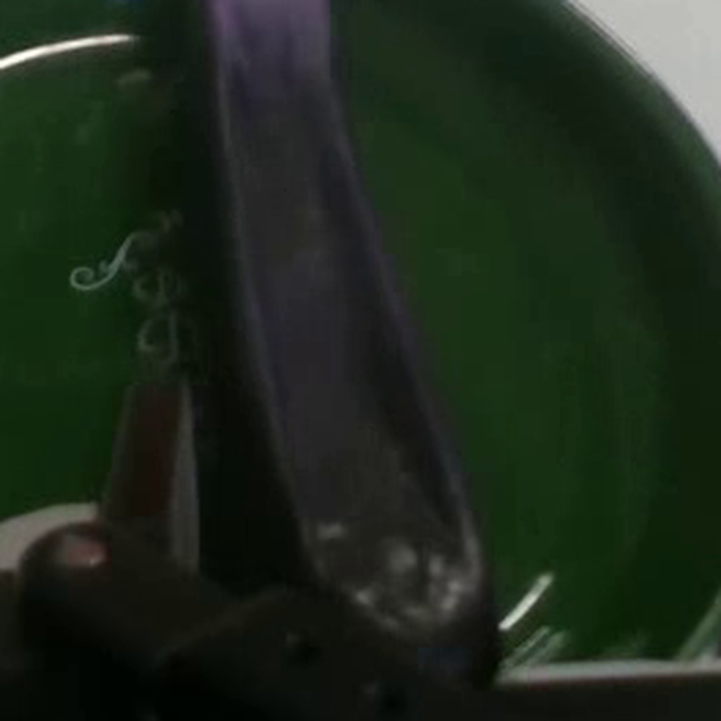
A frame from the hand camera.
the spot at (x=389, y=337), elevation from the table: 1.5 inches.
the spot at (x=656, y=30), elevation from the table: 0.0 inches.
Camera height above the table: 11.3 inches.
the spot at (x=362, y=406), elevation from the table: 1.5 inches.
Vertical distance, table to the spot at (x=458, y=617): 1.4 inches.
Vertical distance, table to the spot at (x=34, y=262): 0.0 inches.
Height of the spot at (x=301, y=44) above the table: 1.6 inches.
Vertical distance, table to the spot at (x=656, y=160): 1.1 inches.
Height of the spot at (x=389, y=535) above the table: 1.5 inches.
